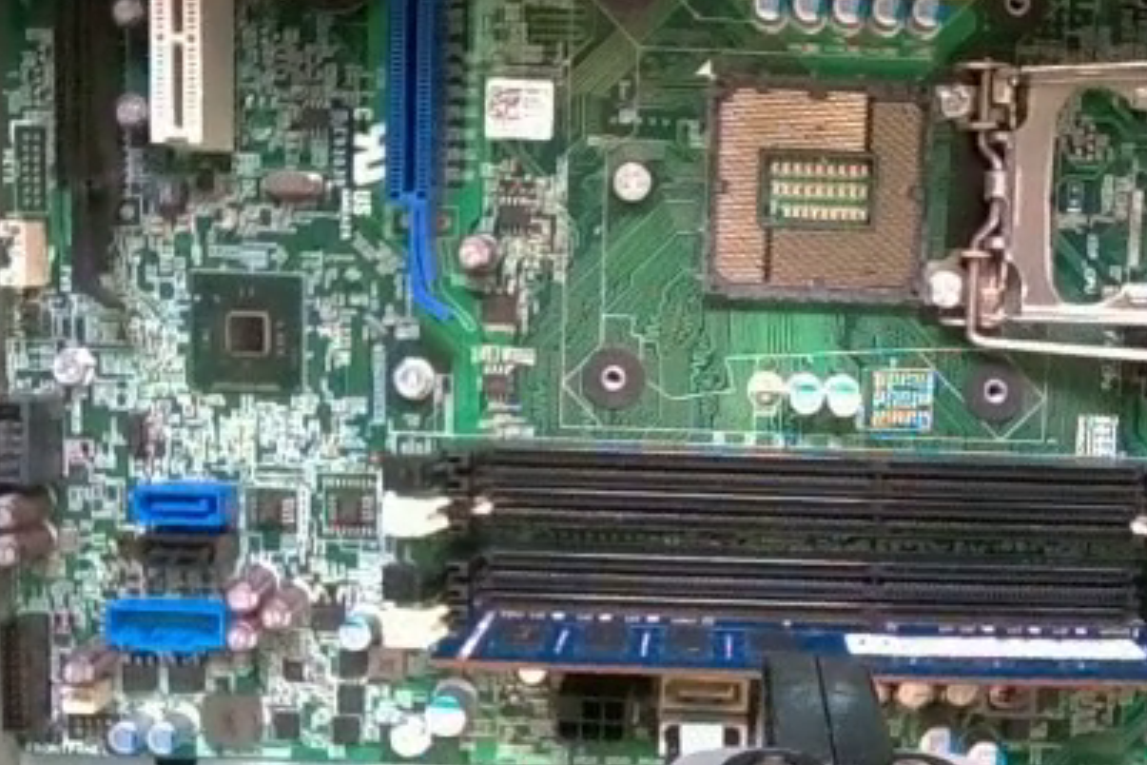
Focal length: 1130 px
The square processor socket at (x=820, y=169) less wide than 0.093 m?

Yep

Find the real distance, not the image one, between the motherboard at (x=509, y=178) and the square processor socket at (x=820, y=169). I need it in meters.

0.060

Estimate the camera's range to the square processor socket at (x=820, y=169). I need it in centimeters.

21.6

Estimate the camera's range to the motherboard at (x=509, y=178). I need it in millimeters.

217

